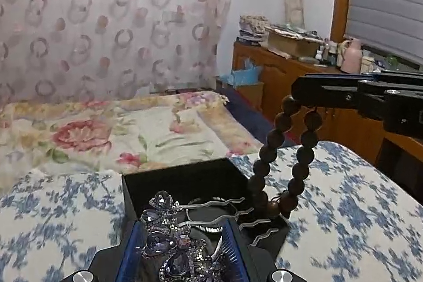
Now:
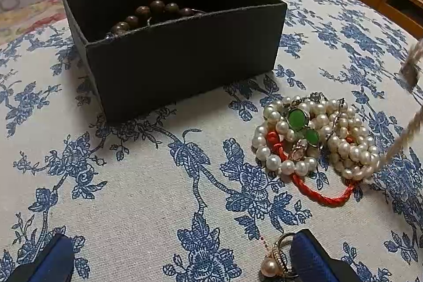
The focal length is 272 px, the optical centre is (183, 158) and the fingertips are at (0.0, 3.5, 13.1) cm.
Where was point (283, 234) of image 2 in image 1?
out of view
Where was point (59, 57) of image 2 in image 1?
[113, 226]
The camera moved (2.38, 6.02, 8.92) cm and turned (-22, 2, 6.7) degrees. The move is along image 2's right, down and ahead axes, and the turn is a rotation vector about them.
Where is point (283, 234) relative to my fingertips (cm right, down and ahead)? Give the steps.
Match in image 1: out of view, so can't triangulate
Depth by eye ~ 11.7 cm
Right of the camera ~ 4.7 cm
Down from the camera ~ 3.5 cm
From the fingertips = (right, down, depth) - fingertips = (4.7, 3.5, 11.7) - (0.0, 3.5, 13.1) = (4.7, 0.0, -1.4) cm
If I closed now, would that point be between the fingertips? maybe
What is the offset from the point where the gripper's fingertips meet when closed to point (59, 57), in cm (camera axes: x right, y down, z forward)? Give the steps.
Match in image 1: (113, 226)
Lens distortion: too large to triangulate
Depth by eye ~ 21.1 cm
Right of the camera ~ -11.0 cm
Down from the camera ~ -9.0 cm
From the fingertips = (right, down, depth) - fingertips = (-11.0, -9.0, 21.1) - (0.0, 3.5, 13.1) = (-11.0, -12.5, 8.0) cm
If I closed now, would that point be between the fingertips? no
